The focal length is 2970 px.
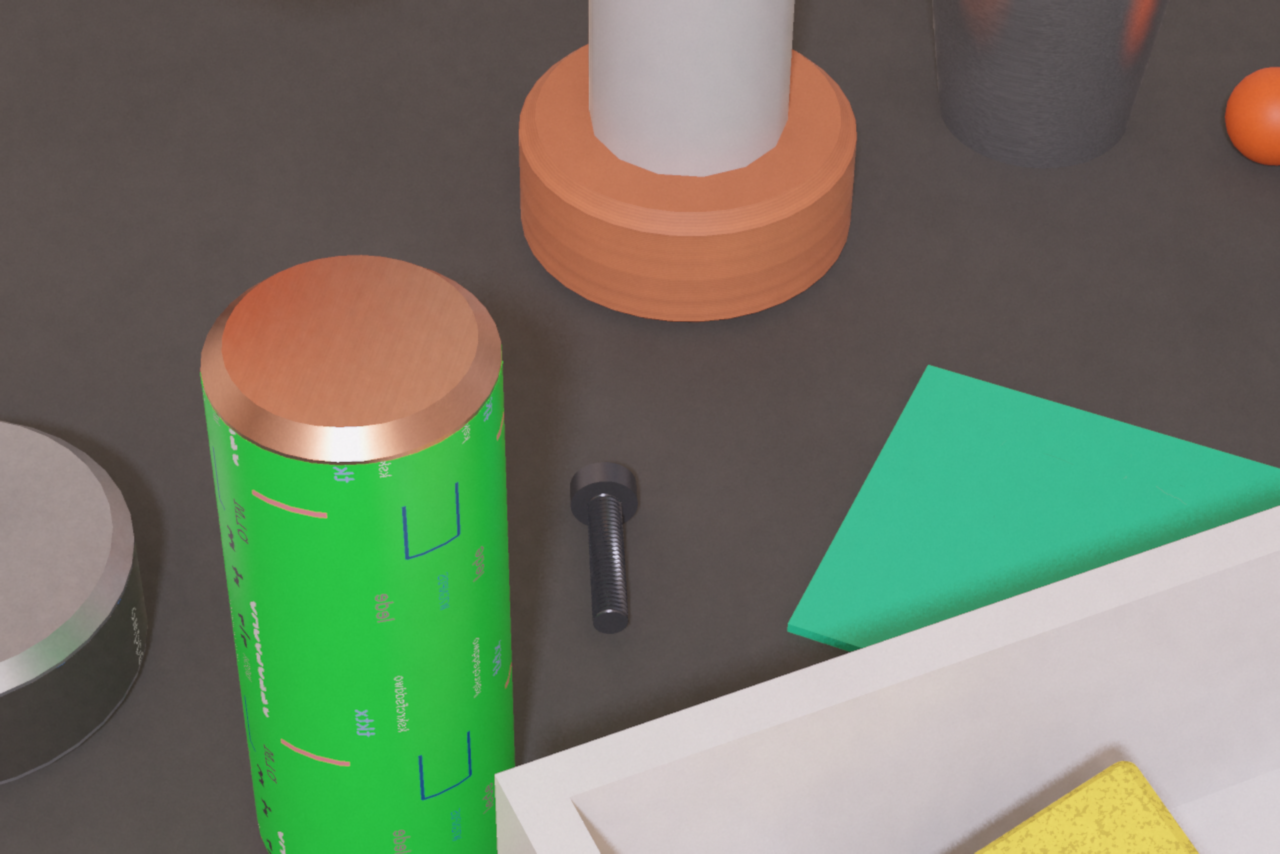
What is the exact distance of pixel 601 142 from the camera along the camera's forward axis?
719 millimetres

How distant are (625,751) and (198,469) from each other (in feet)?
0.630

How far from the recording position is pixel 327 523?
1.690 feet

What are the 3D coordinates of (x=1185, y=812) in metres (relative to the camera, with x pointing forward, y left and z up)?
(0.612, -0.113, -0.080)

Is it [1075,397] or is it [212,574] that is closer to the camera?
[212,574]

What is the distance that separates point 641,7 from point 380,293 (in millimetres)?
173

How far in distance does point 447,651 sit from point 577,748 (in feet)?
0.109

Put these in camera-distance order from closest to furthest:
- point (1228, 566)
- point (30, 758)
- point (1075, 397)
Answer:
point (1228, 566) → point (30, 758) → point (1075, 397)

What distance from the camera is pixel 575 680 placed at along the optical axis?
0.641 meters

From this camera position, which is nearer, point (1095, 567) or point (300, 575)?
point (300, 575)

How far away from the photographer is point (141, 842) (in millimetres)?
609

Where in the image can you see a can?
(365, 554)

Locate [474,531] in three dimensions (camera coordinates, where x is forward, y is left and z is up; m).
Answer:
(0.532, 0.030, -0.019)

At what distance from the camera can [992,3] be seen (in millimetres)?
731

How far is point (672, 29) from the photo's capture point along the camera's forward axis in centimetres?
68.1

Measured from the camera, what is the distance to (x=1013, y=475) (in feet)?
2.244

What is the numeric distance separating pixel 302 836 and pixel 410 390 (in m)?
0.115

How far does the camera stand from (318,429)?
50.5 cm
